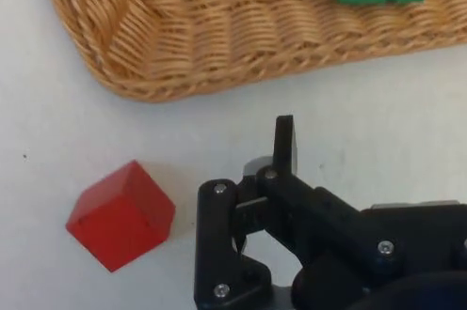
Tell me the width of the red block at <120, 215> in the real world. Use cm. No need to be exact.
Roughly 7 centimetres.
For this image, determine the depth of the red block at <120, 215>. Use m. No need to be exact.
That's 0.39 metres.
